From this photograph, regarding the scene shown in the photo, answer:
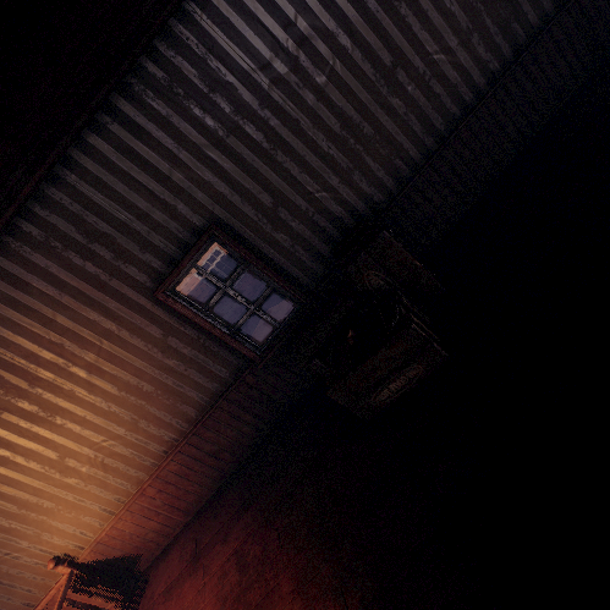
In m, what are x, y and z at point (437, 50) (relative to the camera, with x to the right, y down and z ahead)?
(1.47, -2.83, 4.12)

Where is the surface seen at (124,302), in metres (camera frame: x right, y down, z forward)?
(-2.00, -0.04, 4.48)

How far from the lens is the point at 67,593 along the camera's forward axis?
5.73 meters

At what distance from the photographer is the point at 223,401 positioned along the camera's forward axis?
5.14 meters

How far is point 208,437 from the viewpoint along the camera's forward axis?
5287 millimetres

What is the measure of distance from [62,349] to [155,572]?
3.34 meters

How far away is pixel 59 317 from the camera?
4412mm

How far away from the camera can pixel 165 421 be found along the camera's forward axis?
5.12 metres

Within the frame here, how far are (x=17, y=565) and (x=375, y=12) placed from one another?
7934 mm

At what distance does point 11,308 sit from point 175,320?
1616mm

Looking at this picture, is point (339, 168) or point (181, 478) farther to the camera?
point (181, 478)

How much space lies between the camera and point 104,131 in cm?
385

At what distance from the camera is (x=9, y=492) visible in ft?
16.6

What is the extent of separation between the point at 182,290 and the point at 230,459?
1066 cm

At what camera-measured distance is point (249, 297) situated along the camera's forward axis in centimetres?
1598

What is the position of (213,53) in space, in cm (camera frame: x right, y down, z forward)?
(-89, -248, 377)

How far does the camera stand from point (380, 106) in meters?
4.23

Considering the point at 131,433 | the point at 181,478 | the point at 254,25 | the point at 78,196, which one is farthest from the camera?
the point at 181,478

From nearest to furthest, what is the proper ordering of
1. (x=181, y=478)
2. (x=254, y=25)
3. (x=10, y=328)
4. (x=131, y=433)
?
(x=254, y=25), (x=10, y=328), (x=131, y=433), (x=181, y=478)

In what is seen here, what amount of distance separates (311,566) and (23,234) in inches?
165

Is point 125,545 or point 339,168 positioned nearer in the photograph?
point 339,168

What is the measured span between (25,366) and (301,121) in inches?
159

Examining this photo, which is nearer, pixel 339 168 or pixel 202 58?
pixel 202 58
